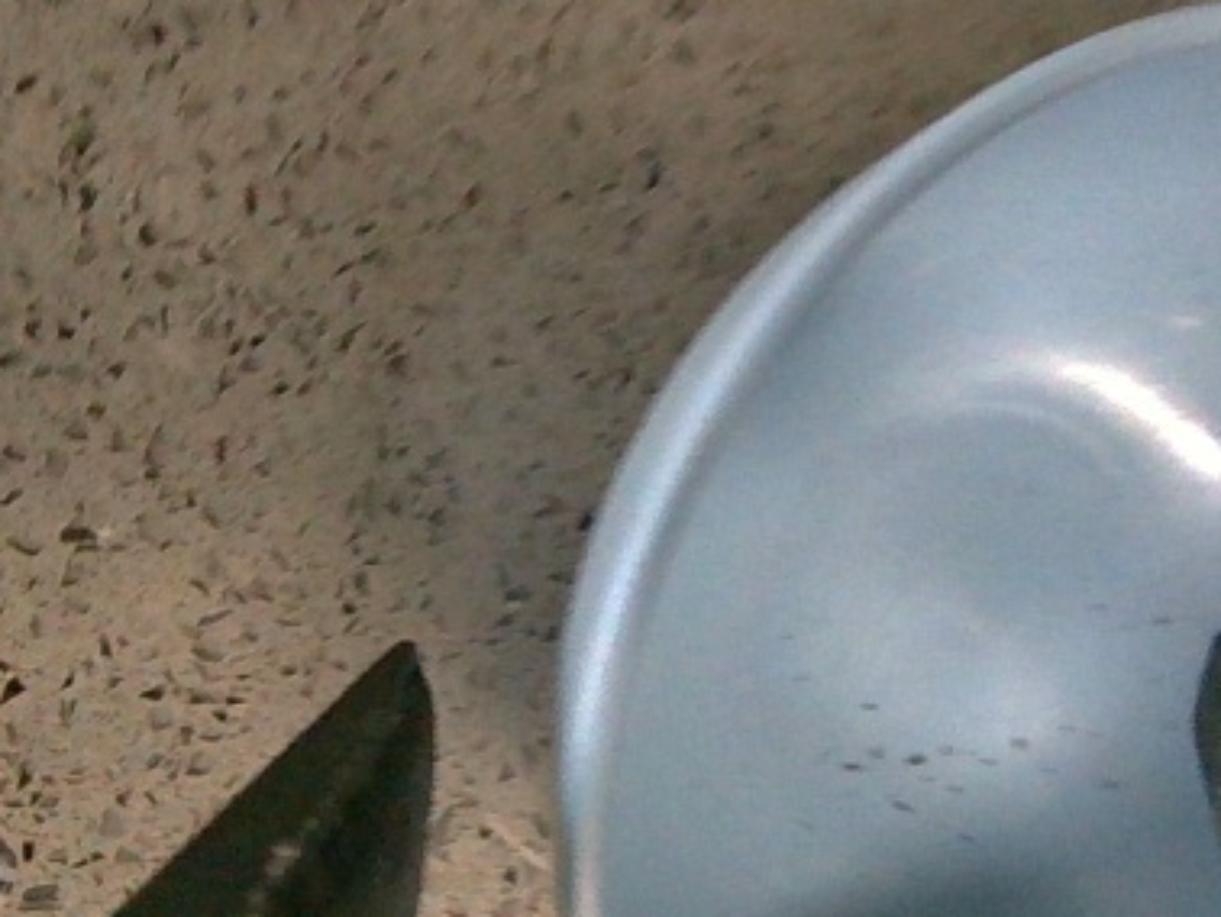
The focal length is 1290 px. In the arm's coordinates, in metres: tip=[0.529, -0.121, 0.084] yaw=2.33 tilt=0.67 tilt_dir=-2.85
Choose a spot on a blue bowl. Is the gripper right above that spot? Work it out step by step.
Blue bowl: at (1099, 653)
Spot straight below the gripper: (595, 619)
Offset right in the image: about 0.065 m
Offset up in the image: about -0.004 m
Image right, in the arm's axes = (cos(yaw), sin(yaw)) = (cos(2.33), sin(2.33)) = (-0.688, 0.725)
Image up, in the arm's axes = (-sin(yaw), cos(yaw)) = (-0.725, -0.688)
Move = offset right * image right + offset up * image up = 0.065 * (-0.688, 0.725) + (-0.004) * (-0.725, -0.688) = (-0.042, 0.050) m
New position = tip + move = (0.529, -0.121) + (-0.042, 0.050) = (0.487, -0.071) m
Length of the move = sqrt((-0.042)^2 + 0.050^2) = 0.065 m
Lined up (within 0.02 m)? 0.065 >= 0.02, so no
